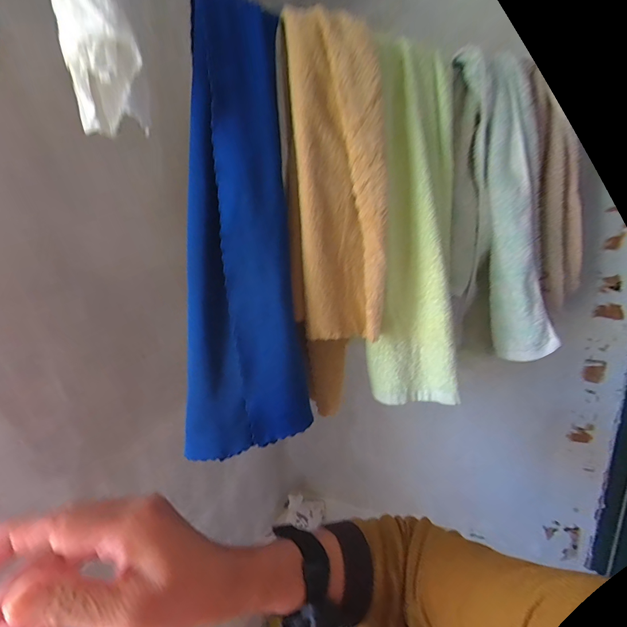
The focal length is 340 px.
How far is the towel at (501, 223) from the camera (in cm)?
42.8
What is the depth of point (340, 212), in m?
0.327
